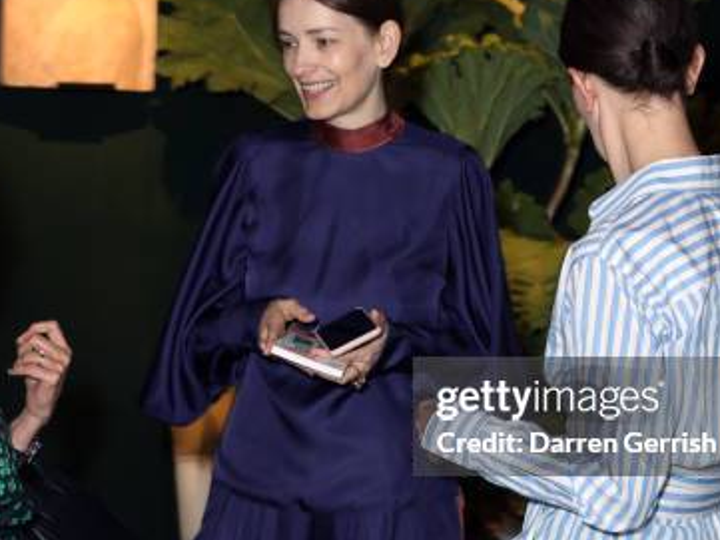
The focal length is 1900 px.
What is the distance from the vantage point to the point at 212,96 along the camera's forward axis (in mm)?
5126

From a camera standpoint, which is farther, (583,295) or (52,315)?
(52,315)

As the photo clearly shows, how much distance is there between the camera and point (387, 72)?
4996 millimetres

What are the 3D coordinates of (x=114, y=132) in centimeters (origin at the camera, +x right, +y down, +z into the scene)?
(-64, -36, 494)

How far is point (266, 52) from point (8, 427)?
218 cm

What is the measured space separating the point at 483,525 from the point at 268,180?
1.87 meters

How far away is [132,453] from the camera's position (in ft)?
16.8

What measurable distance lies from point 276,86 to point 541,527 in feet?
8.26

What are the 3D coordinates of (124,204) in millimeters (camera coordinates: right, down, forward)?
(-620, -173, 4993)

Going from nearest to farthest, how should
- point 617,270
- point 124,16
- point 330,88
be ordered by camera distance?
point 617,270 < point 330,88 < point 124,16

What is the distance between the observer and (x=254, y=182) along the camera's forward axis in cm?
348

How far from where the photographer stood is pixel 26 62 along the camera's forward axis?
4656 mm

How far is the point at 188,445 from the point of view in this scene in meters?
4.75

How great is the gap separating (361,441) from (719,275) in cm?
116

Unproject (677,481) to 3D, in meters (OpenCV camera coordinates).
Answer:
(0.40, 0.27, 2.41)

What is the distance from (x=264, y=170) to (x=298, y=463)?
0.54m

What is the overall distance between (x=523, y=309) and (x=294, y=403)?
5.58ft

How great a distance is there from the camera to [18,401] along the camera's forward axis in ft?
15.8

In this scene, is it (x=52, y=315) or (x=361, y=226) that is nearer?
(x=361, y=226)

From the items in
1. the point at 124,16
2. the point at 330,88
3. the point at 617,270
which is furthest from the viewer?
the point at 124,16

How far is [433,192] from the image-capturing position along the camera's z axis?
342cm

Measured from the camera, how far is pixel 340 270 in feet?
11.1

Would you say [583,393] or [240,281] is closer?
[583,393]
